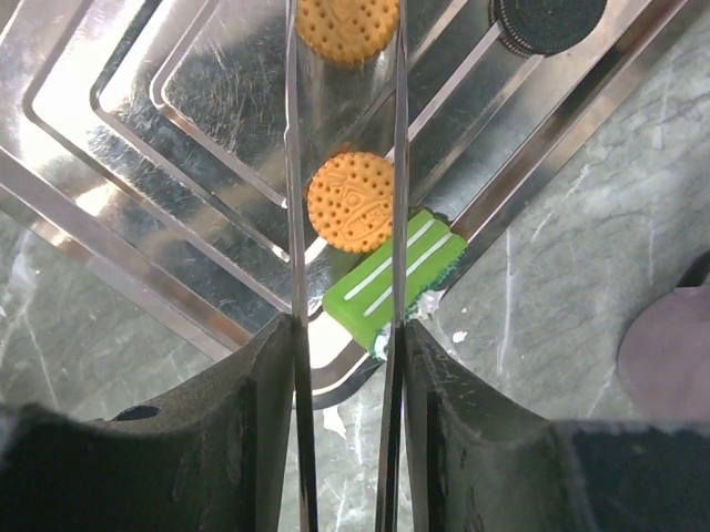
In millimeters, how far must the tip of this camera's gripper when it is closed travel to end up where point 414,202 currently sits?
109

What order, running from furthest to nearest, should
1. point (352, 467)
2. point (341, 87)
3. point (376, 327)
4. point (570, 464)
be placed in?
point (352, 467) → point (341, 87) → point (376, 327) → point (570, 464)

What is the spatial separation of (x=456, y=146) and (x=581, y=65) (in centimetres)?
6.9

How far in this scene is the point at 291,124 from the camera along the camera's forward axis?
0.755 ft

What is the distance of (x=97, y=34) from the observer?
0.225m

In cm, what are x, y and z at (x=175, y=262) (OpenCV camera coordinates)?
(-9.3, -0.2, 25.3)

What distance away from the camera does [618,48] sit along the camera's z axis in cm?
22.0

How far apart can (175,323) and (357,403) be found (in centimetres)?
10.9

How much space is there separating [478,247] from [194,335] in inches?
6.15

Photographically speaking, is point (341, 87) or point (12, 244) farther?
point (12, 244)

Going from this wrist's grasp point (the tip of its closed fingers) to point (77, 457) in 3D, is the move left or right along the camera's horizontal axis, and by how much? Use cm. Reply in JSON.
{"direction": "left", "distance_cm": 2.2}

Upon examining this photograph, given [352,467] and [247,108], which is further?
[352,467]

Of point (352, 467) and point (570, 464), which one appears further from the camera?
point (352, 467)

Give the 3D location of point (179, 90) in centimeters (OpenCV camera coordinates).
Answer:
(-8.4, -8.4, 23.1)

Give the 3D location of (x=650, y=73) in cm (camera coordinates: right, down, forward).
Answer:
(14.2, -9.2, 22.3)

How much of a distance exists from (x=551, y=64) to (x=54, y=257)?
0.269 m

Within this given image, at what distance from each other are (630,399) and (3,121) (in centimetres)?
36.1

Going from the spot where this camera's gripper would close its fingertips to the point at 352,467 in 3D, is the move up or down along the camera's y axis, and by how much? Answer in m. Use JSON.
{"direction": "down", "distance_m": 0.102}

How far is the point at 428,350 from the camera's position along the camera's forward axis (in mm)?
110

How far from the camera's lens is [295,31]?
215 mm

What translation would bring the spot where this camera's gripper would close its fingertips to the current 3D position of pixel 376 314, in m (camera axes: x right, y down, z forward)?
(0.010, 0.003, 0.059)

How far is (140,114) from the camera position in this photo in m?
0.234

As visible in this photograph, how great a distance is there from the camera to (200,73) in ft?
0.750

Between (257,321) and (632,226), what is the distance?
20.4 cm

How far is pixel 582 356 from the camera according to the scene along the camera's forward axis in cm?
26.2

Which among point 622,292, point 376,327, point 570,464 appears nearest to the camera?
point 570,464

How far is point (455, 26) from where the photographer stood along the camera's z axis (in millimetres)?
220
